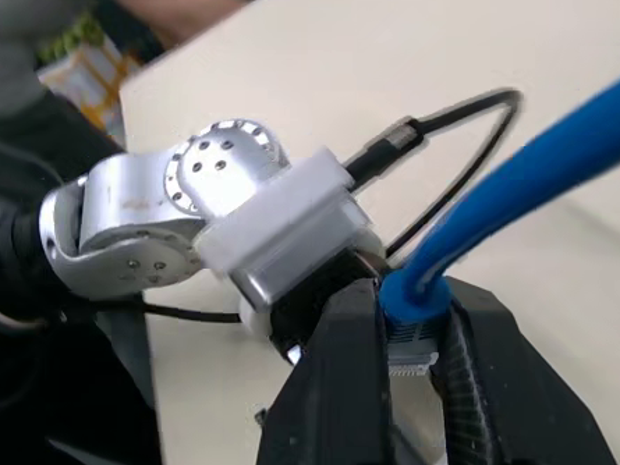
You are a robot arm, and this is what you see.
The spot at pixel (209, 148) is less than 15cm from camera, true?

no

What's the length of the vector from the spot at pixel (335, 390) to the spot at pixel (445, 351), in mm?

26mm

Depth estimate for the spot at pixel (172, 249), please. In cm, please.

25.5cm

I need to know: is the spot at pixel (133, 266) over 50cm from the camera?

no

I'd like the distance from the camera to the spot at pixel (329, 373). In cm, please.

6.7cm

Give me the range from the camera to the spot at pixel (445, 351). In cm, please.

8.4cm

